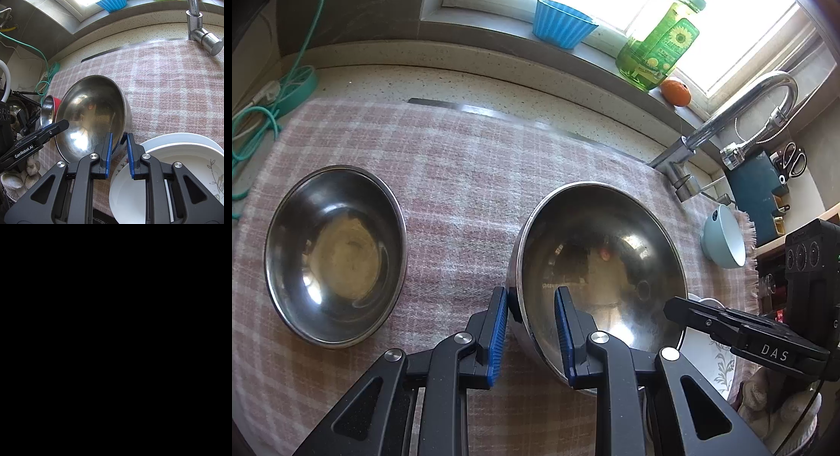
Can you tell how far the spot at (150, 100) is from the camera?
0.177 m
Which would the camera see as farther away: the spot at (45, 122) or the spot at (173, 110)?
the spot at (45, 122)
From the camera, how far is the spot at (118, 34)?
0.324 m
How far is the spot at (46, 137) away from the spot at (118, 34)?
0.401 m
What is the depth value of the spot at (85, 39)?
0.380 m
